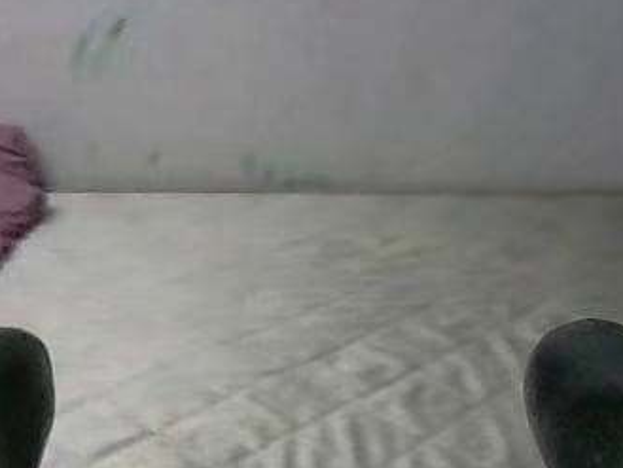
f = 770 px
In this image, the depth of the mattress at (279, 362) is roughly 0.866 metres.
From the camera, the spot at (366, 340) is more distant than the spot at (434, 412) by 0.131 metres.
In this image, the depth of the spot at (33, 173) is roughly 1.360 metres.
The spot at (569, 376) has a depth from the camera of 0.095 metres.
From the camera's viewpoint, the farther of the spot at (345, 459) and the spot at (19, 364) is the spot at (345, 459).
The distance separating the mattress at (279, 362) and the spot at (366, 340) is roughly 0.117 metres.
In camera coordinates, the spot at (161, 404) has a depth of 0.780 metres.
